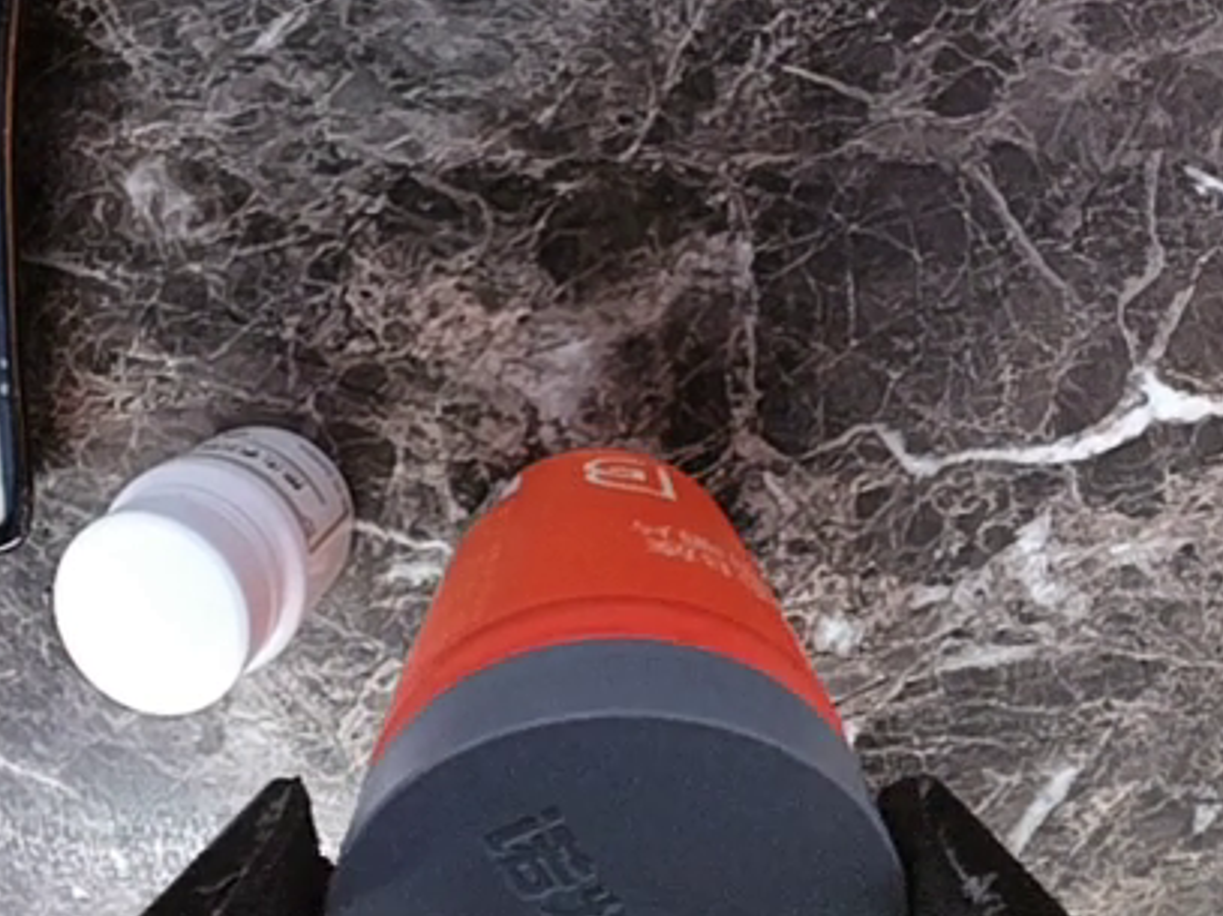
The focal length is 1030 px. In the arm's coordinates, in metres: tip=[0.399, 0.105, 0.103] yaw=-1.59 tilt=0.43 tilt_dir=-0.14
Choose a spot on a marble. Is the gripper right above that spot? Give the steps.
Marble: at (881, 55)
Going straight down, the gripper lands at: (600, 833)
Gap right in the picture ≈ 0.056 m
Gap up in the picture ≈ 0.097 m
Picture right, in the arm's axes = (cos(yaw), sin(yaw)) = (cos(-1.59), sin(-1.59)) = (-0.019, -1.000)
Picture up, in the arm's axes = (-sin(yaw), cos(yaw)) = (1.000, -0.019)
Move = gap right × picture right + gap up × picture up = 0.056 × (-0.019, -1.000) + 0.097 × (1.000, -0.019) = (0.096, -0.058) m
Target = tip + move = (0.399, 0.105) + (0.096, -0.058) = (0.495, 0.047) m
Distance to move = √(0.096² + (-0.058)²) = 0.112 m
Lined up (within 0.02 m)? 0.112 ≥ 0.02, so no
